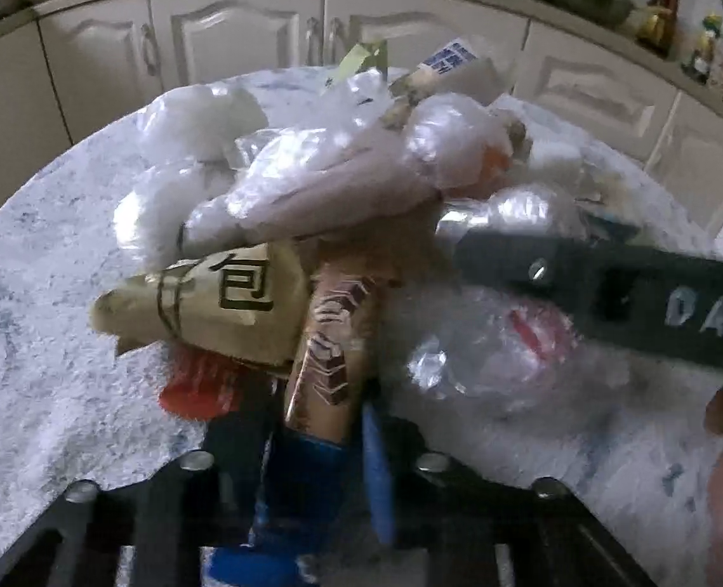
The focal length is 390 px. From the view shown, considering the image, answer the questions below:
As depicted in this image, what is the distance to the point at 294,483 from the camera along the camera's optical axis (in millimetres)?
97

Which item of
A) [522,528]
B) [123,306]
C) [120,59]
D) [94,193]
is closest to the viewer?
[522,528]

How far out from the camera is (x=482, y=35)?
0.603 metres

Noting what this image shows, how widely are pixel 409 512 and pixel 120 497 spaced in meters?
0.059

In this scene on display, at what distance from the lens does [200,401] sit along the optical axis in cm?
12.2

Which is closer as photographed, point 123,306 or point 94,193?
point 123,306

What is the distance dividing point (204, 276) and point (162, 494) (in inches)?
3.02

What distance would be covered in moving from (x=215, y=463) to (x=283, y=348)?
5.0 cm

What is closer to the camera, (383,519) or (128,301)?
(383,519)

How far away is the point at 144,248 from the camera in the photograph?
0.469 feet

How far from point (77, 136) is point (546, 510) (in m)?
1.232

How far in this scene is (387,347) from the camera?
0.150 m

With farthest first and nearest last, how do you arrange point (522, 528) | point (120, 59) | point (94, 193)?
point (120, 59) → point (94, 193) → point (522, 528)

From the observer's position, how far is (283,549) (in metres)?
0.089

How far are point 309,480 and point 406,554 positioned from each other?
0.140 ft

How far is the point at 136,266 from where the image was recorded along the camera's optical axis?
6.38 inches

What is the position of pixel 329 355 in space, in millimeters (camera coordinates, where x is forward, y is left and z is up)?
(112, 9, -17)

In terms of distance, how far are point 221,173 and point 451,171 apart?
97 millimetres

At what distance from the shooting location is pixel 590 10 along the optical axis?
0.621 metres

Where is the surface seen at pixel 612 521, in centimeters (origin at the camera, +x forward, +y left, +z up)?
(11.1, -9.8, -8.5)

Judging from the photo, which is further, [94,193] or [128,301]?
[94,193]

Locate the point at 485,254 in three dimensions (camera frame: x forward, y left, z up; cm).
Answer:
(11.9, -3.8, 1.2)

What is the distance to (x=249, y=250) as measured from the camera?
5.09 inches
